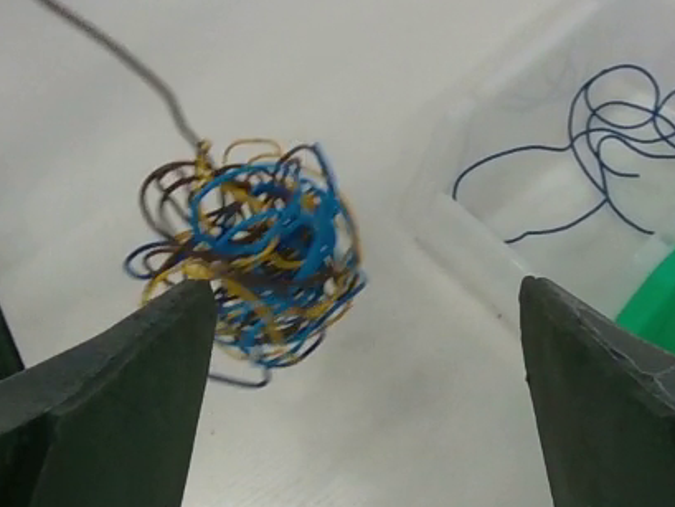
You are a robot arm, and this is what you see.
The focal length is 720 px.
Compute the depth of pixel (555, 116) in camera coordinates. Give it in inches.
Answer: Approximately 16.3 in.
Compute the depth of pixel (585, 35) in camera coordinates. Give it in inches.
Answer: Approximately 14.2 in.
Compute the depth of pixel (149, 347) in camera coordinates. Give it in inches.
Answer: Approximately 4.3 in.
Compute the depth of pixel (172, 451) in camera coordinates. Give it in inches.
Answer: Approximately 4.8 in.
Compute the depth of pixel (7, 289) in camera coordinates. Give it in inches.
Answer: Approximately 16.9 in.
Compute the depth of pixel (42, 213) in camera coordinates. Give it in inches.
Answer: Approximately 17.8 in.
